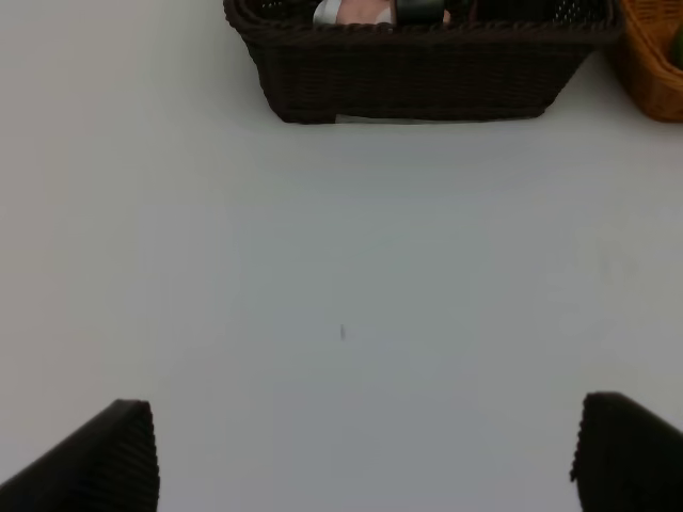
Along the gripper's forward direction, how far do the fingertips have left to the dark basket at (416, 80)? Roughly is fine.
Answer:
approximately 17 in
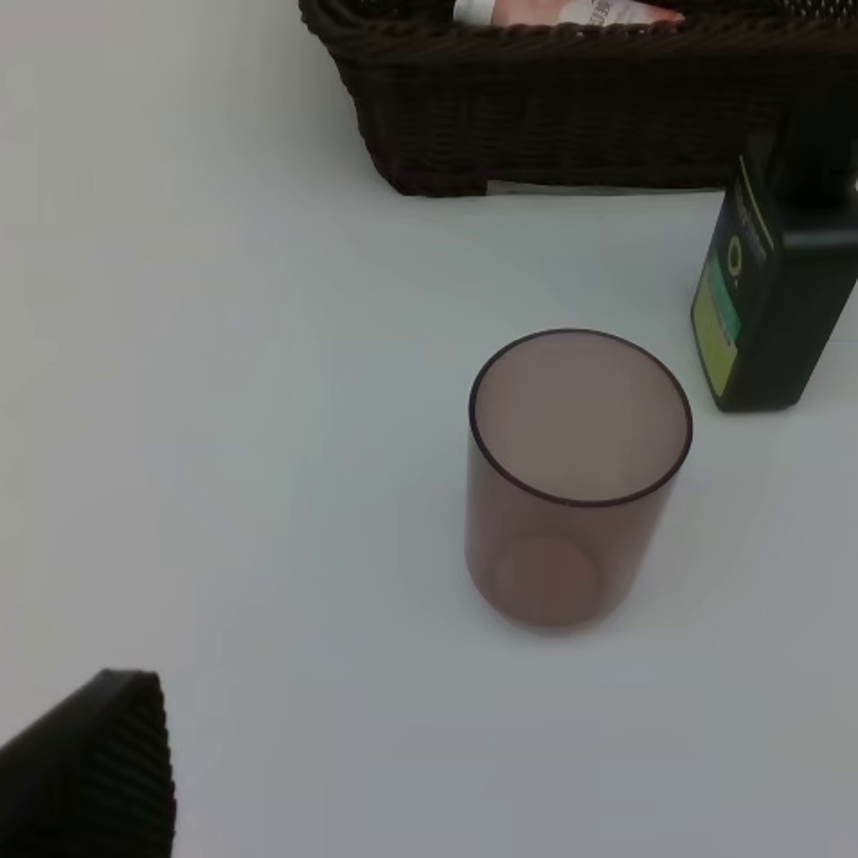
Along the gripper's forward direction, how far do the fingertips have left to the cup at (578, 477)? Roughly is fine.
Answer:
approximately 10 in
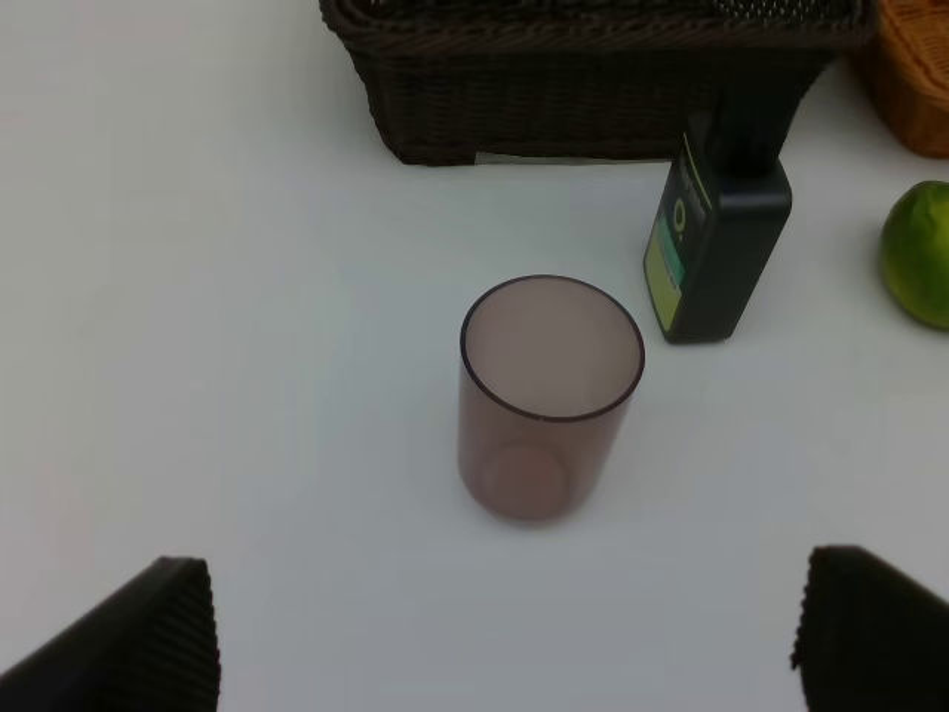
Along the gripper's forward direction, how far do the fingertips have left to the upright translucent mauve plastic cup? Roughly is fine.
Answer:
approximately 7 in
